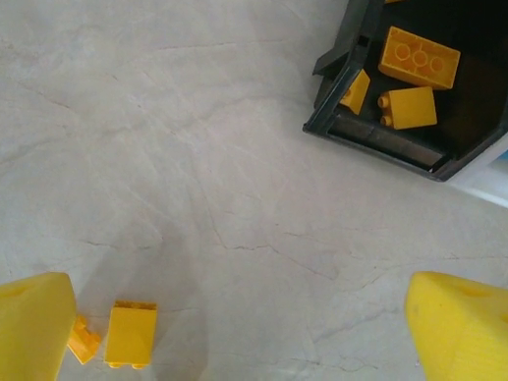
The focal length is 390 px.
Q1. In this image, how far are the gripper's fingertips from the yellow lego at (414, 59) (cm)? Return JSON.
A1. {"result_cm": 27.7}

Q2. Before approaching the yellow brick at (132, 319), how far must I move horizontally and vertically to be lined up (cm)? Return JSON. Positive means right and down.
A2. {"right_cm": -7.4, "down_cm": 15.6}

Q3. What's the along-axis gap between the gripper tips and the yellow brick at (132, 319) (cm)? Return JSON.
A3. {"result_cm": 12.1}

